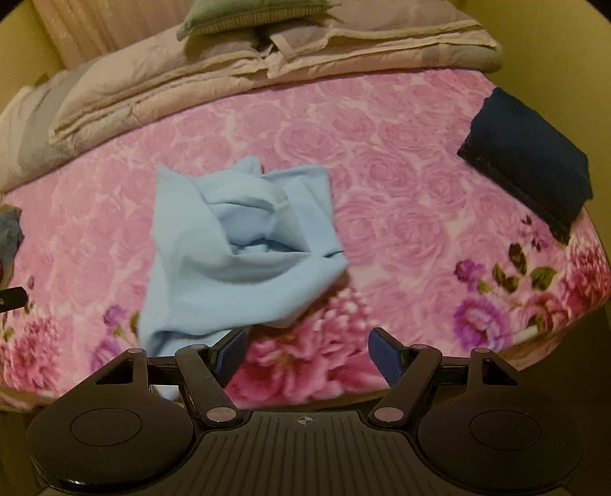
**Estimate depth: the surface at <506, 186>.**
45.3 cm

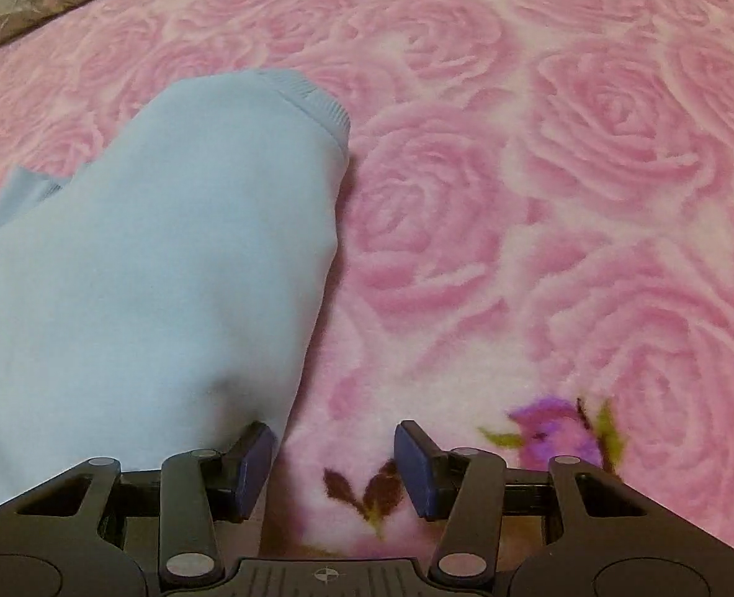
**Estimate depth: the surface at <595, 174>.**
20.1 cm

